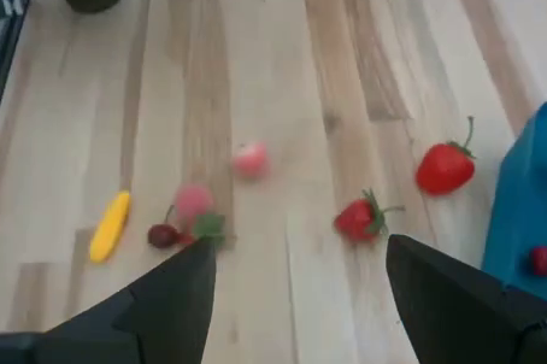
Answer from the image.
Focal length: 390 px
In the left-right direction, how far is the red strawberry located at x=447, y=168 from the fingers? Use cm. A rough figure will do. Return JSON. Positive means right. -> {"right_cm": 14}
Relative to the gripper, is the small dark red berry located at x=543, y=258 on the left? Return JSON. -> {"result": false}
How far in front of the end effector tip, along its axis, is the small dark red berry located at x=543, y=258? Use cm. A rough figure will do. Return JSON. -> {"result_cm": 16}
